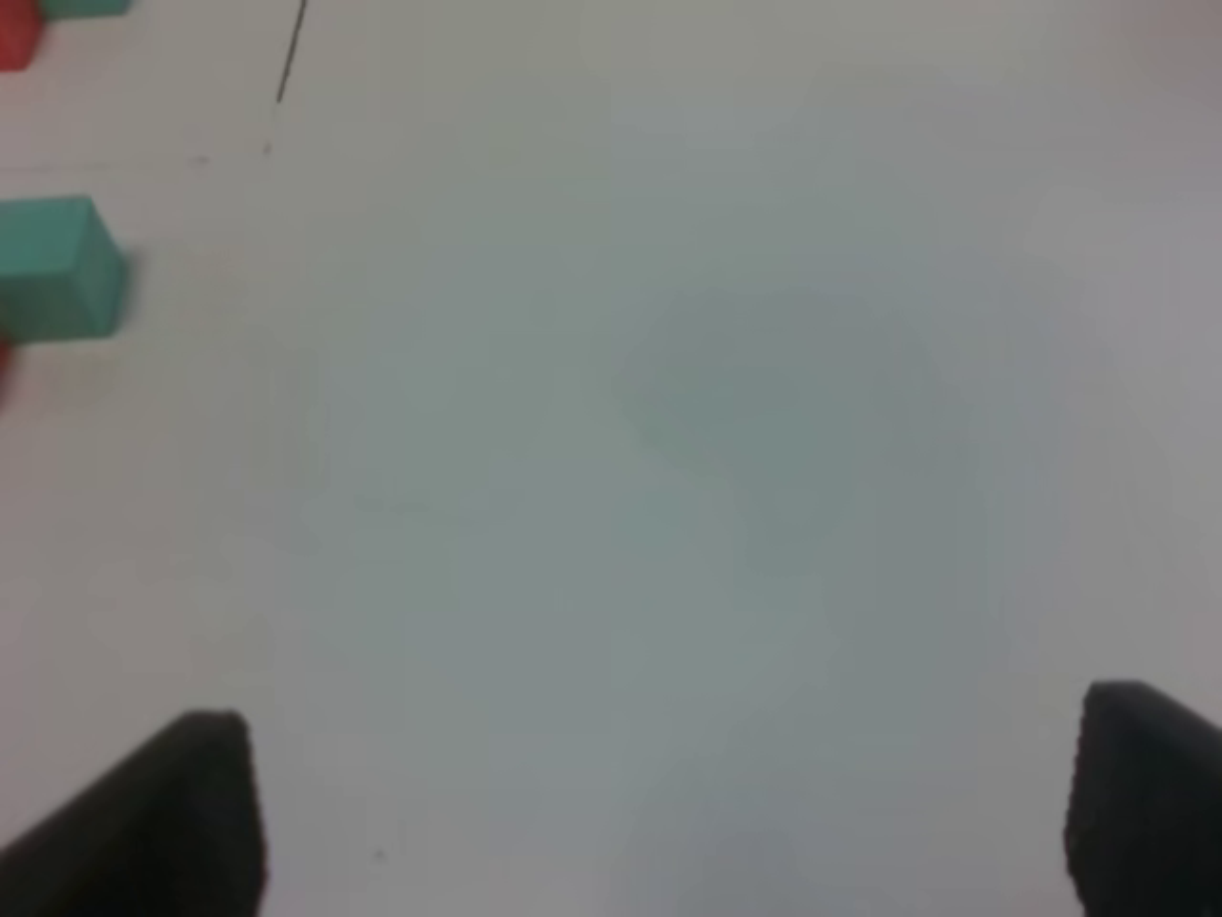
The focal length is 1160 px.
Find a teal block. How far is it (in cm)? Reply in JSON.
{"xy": [62, 268], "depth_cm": 44.0}
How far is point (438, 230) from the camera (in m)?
0.501
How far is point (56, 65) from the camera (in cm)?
57.0
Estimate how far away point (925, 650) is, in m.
0.384
